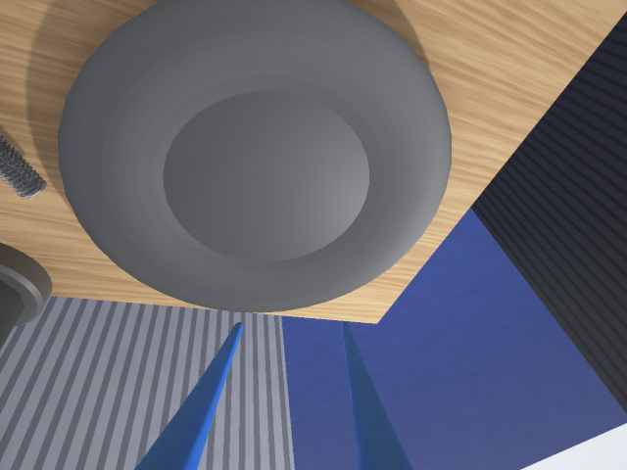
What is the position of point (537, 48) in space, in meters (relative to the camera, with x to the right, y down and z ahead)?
(0.134, -0.112, 0.207)

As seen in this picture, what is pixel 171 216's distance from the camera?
0.25m

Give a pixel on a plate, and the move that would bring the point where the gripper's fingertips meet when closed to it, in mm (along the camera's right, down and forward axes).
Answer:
(255, 151), offset (-30, -87, 96)

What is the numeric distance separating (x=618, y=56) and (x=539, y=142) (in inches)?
6.08

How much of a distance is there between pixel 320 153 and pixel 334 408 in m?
2.29

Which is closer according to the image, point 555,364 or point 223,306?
point 223,306

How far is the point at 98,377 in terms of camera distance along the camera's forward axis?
1.911ft

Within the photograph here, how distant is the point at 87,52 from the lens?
0.18 meters

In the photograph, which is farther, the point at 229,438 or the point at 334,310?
the point at 229,438

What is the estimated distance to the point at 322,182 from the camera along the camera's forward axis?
0.809ft

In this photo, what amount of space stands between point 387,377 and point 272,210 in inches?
77.81

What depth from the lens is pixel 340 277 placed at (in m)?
0.31

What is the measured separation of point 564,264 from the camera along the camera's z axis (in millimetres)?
548

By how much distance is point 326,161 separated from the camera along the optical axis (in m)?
0.23

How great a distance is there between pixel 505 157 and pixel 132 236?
0.910 feet

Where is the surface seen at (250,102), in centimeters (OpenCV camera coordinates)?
(-3.7, -7.7, 20.1)

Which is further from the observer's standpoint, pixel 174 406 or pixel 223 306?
pixel 174 406

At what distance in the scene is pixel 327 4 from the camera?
0.529ft
